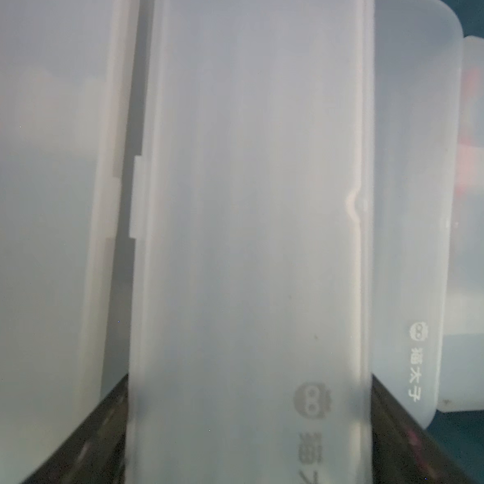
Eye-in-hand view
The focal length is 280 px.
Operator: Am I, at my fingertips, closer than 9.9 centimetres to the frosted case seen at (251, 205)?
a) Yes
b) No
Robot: a) Yes
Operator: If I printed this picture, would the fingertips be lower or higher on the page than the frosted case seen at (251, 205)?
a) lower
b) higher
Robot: a) lower
